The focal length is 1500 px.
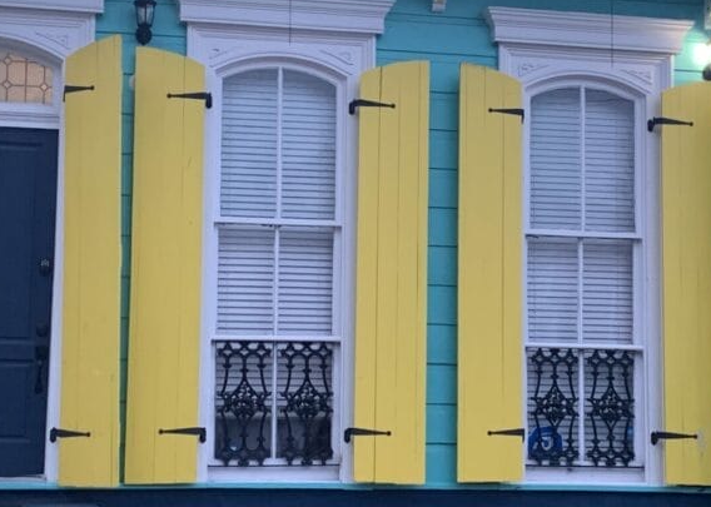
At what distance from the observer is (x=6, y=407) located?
28.4 ft

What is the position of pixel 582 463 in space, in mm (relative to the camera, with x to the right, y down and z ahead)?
(1414, 1308, 9305)

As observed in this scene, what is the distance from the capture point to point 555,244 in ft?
31.1

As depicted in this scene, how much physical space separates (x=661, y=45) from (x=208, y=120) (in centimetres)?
298

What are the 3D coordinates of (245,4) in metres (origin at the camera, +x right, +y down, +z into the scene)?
(-0.66, -1.51, 9.06)

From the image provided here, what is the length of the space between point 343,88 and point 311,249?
1.02m

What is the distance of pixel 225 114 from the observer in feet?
29.8

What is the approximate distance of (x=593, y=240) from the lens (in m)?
9.49

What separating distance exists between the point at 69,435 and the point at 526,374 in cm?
280

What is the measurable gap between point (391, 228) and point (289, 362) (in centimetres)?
101

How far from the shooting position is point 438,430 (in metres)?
9.07

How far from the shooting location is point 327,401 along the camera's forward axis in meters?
9.03

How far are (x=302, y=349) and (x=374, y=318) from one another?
488mm

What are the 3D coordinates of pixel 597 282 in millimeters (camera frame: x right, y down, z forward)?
(1540, 183, 9483)

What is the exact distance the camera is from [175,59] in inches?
348

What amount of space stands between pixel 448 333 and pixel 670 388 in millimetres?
1442

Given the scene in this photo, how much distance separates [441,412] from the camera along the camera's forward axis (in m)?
9.07

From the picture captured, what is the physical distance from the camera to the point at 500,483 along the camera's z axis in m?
9.07
